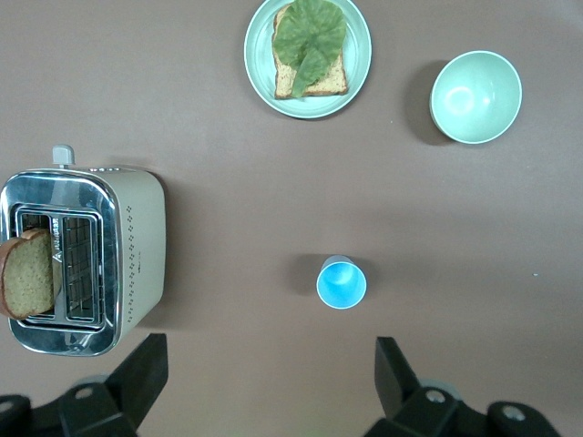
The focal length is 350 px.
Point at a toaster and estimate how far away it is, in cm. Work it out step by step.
Position in the image: (102, 213)
Edges: (82, 167), (82, 355)
Size in the image = 355 − 167 = 188 px
Real size ≈ 25.4 cm
Distance from the camera = focal length × real size / size in the image = 350 × 25.4 / 188 = 47.3 cm
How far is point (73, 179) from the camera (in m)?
0.436
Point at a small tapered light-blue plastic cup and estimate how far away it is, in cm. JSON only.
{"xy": [341, 284], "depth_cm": 60.6}
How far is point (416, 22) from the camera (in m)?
0.559
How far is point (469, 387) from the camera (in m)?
0.667
